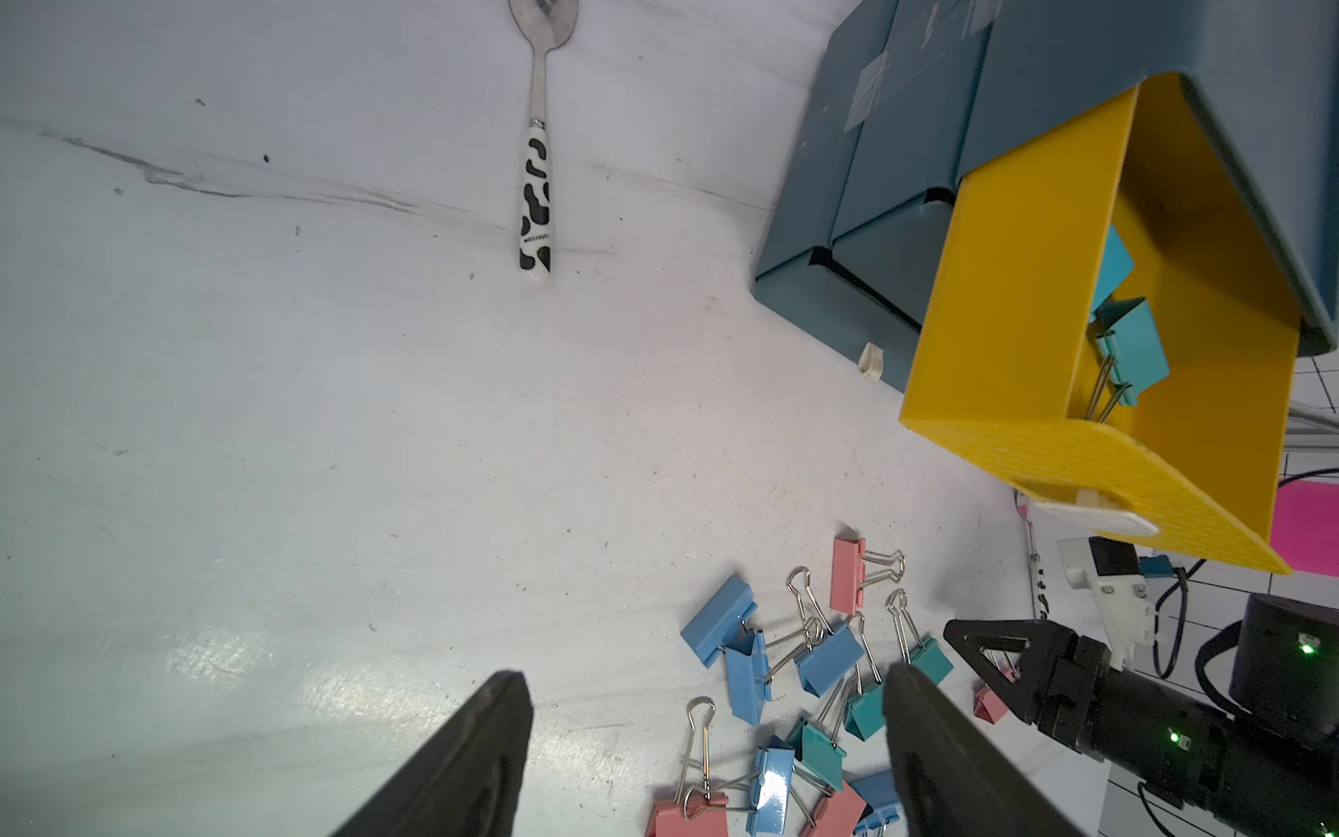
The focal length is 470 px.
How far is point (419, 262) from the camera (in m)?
0.237
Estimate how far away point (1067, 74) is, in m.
0.168
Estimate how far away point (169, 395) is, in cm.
19.4
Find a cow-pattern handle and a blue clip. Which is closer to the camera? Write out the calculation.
Cow-pattern handle: pixel (537, 239), depth ≈ 25.1 cm
Blue clip: pixel (718, 623), depth ≈ 30.0 cm
Compare the depths: 25.1 < 30.0
Closer: cow-pattern handle
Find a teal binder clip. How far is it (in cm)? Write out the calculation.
Pixel: (1137, 367)
Endpoints: (1126, 406), (1137, 298)
Size in pixels = √((1137 − 1126)² + (406 − 298)²) = 109 px
True size ≈ 5.4 cm
Distance = focal length × true size / size in pixels = 470 × 5.4 / 109 = 23.3 cm
